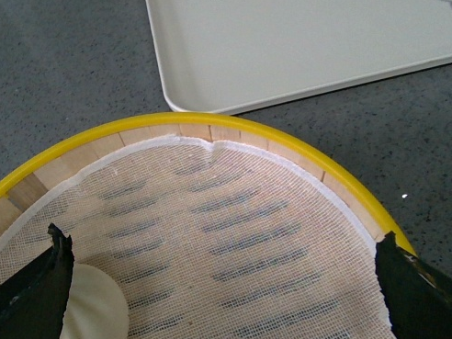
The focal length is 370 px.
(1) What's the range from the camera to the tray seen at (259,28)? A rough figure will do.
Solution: 14 inches
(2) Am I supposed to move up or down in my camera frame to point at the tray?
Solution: up
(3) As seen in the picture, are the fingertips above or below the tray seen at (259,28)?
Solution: below
